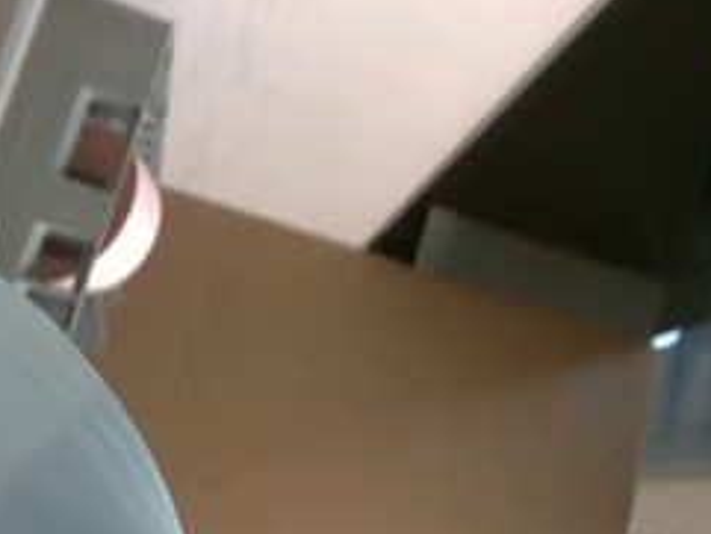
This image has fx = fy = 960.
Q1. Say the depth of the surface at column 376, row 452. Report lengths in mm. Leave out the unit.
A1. 1166

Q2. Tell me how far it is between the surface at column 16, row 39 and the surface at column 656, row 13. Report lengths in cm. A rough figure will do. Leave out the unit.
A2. 61

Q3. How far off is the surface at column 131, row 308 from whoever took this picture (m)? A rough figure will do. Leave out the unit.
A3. 1.13

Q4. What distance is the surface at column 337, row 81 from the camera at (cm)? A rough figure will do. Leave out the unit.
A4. 84

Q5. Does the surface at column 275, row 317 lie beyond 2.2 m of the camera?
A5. No

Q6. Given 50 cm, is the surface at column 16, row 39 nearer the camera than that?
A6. Yes

